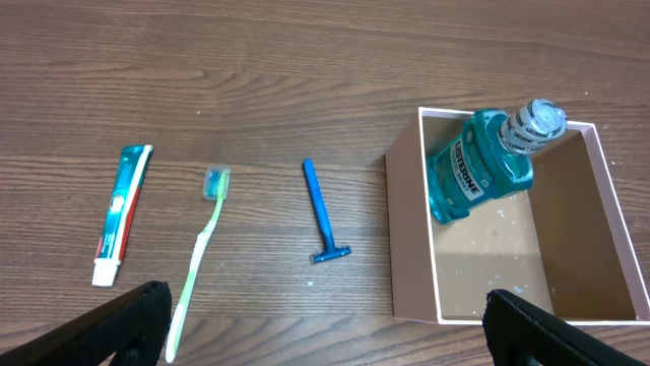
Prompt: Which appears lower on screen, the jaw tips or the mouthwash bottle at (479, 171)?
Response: the jaw tips

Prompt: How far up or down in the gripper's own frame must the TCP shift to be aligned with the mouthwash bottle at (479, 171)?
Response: 0.036 m down

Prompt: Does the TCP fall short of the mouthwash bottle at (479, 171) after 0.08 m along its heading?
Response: yes

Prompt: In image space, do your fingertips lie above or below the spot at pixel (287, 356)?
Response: above

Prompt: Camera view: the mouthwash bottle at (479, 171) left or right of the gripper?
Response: right

